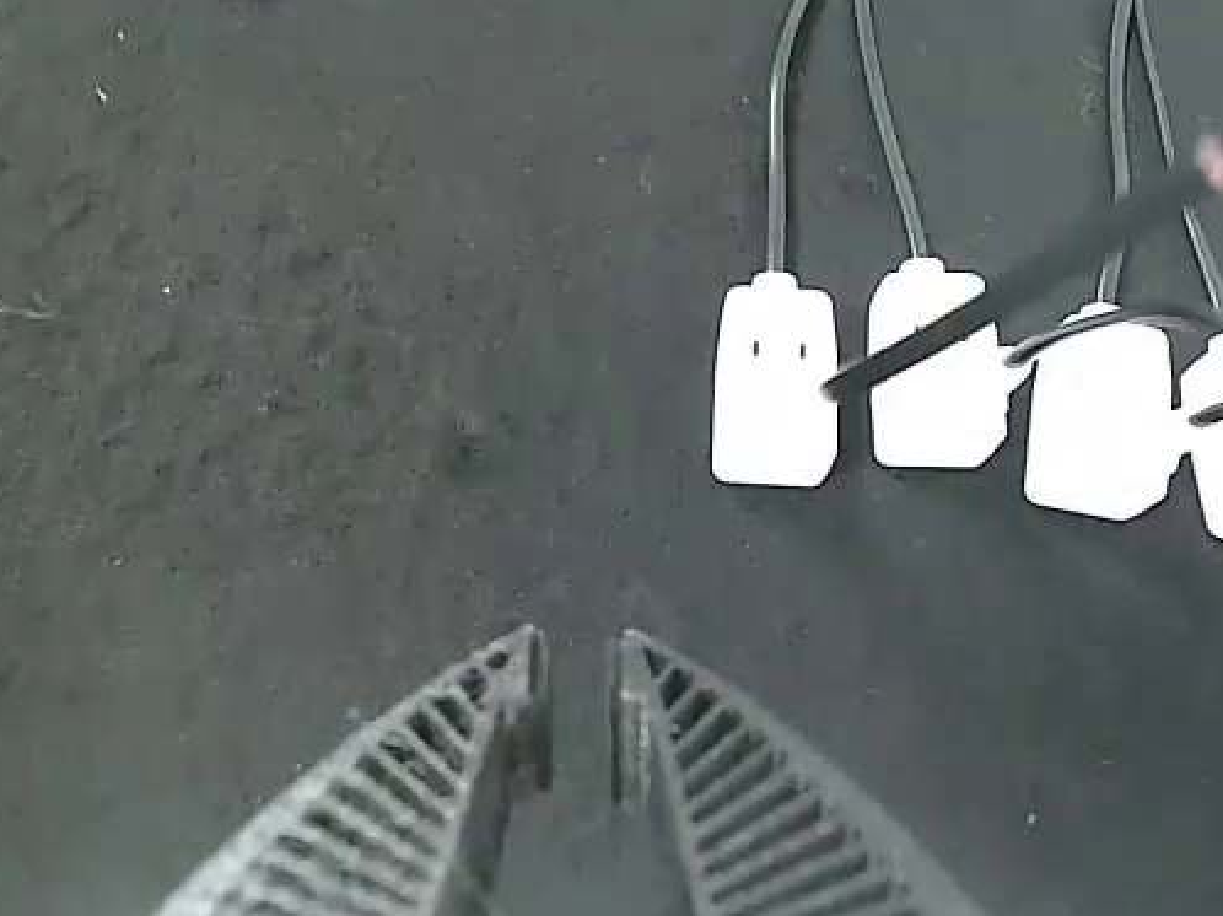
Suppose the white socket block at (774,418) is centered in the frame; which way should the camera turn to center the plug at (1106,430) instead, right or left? Right.
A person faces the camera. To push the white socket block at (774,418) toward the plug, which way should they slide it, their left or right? Left.
